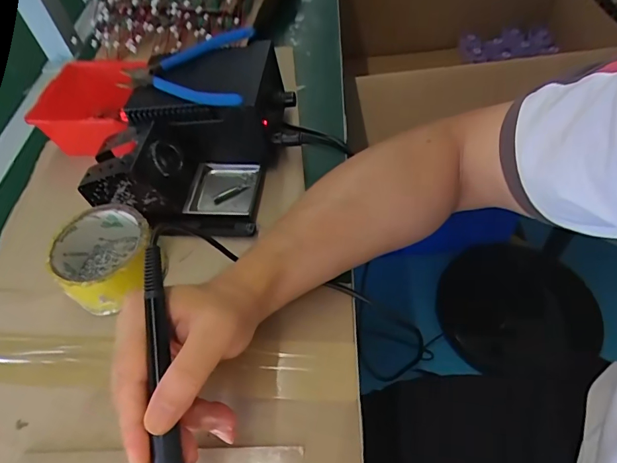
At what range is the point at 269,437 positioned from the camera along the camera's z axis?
12.00 inches

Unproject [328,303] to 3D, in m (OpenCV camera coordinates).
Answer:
(0.017, 0.061, 0.365)

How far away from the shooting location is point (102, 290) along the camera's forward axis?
354 millimetres

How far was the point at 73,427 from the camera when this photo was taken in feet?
1.044

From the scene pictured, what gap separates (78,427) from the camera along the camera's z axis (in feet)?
1.041

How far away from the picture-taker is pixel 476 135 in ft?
1.235

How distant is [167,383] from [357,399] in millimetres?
145

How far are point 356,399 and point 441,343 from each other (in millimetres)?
857

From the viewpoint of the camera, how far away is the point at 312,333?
0.351 metres

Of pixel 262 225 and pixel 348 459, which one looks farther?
pixel 262 225

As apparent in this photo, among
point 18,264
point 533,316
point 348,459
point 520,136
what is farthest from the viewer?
point 533,316

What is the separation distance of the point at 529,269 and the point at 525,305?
0.119 m

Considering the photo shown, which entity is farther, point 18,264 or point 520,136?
point 18,264

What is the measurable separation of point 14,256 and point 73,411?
0.588 feet

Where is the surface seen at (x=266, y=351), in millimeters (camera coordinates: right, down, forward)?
(-34, 96, 344)

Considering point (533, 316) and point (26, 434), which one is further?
point (533, 316)

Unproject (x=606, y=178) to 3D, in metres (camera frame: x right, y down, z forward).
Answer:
(0.190, -0.034, 0.275)

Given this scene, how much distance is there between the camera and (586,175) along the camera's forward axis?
283 mm

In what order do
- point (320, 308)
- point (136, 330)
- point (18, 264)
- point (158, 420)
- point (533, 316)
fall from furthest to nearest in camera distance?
point (533, 316) > point (18, 264) > point (320, 308) > point (136, 330) > point (158, 420)

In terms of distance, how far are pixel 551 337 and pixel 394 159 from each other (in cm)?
104.3

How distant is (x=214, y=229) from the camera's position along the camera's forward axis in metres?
0.415

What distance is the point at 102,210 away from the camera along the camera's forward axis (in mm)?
394

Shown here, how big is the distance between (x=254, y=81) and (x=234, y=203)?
12.1cm
